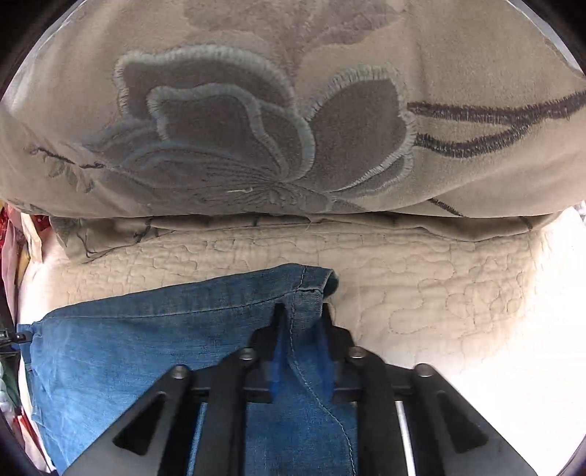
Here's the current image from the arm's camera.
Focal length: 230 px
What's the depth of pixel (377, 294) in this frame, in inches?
Pixel (377, 294) sits about 4.5 in away.
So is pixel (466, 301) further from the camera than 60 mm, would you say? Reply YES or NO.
YES
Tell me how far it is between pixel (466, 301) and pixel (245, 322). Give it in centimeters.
Around 12.7 cm.
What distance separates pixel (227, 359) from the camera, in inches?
It's 2.9 in away.
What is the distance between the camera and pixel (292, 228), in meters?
The depth is 0.142 m.
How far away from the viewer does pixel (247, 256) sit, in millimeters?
Pixel (247, 256) sits about 137 mm away.
